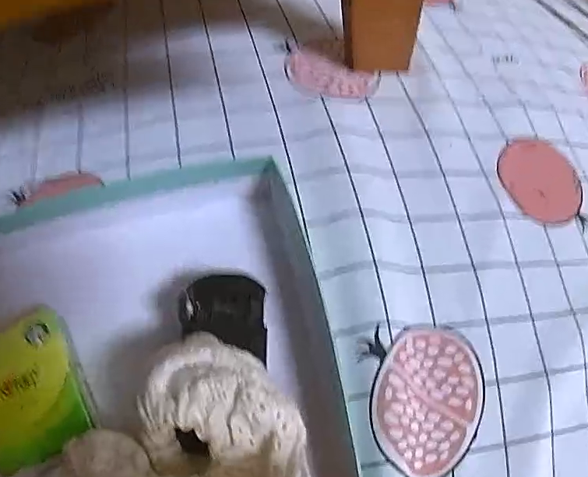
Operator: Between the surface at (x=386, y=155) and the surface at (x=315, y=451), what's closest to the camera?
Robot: surface at (x=315, y=451)
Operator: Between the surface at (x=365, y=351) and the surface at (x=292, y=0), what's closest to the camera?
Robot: surface at (x=365, y=351)
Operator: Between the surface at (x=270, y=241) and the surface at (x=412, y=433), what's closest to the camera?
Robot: surface at (x=412, y=433)
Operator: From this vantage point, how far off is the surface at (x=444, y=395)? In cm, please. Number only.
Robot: 19.9
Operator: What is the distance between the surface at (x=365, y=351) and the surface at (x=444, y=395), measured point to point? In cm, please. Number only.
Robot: 4.2
